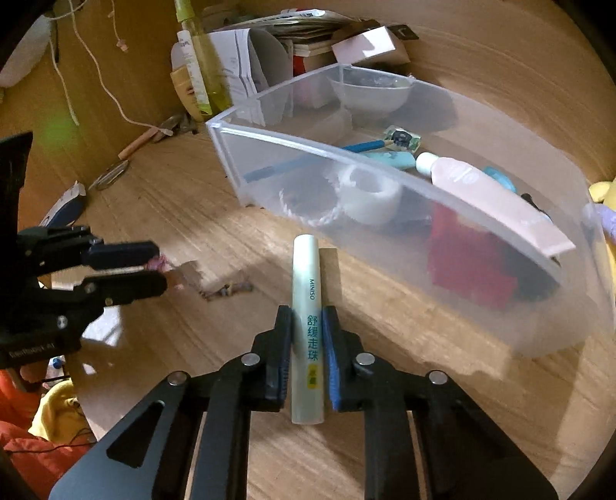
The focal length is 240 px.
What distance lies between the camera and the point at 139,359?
0.409ft

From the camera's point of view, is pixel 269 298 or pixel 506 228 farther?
pixel 269 298

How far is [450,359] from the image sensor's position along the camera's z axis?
0.351ft

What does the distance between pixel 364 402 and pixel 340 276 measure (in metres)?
0.089

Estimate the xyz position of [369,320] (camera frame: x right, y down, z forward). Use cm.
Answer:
(3.7, 3.6, 12.8)

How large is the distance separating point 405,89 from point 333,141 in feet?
0.307

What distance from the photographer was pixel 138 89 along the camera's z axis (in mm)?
252

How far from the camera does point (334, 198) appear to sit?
116mm

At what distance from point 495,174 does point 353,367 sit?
20.5 centimetres

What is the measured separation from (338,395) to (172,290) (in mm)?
137

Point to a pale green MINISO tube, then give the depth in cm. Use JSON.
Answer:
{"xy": [306, 304], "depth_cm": 12.2}

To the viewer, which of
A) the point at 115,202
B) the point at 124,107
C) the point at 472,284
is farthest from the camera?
the point at 124,107

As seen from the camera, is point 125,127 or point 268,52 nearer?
point 268,52

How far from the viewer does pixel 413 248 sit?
105 mm

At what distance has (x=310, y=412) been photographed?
9.3 cm

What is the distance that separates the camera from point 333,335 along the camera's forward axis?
0.096 m

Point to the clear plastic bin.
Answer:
[384, 184]

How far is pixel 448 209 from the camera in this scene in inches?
2.87

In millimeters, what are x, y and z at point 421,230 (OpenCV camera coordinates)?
(50, -11, 93)
